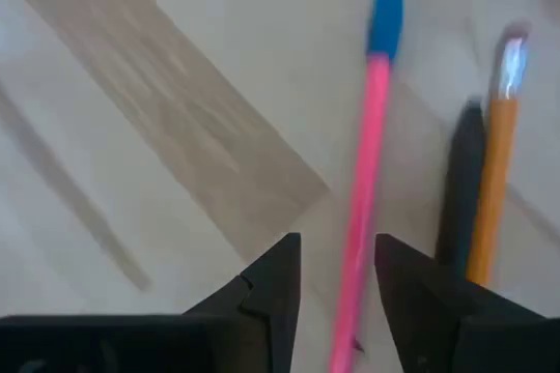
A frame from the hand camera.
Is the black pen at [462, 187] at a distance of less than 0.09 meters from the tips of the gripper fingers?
yes
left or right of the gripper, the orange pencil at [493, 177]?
Hmm, right.
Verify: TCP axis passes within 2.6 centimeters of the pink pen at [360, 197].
yes
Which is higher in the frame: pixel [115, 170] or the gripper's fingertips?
In the frame, pixel [115, 170] appears higher than the gripper's fingertips.
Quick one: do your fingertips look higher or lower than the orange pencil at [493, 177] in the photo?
The fingertips are lower in the photo.
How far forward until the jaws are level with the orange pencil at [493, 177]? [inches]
Approx. 0.2 inches.
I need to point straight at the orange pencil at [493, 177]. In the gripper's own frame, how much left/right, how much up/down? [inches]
Shift 1.9 inches right and 0.8 inches up.
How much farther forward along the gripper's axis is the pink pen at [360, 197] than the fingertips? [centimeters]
1.6 centimeters more.
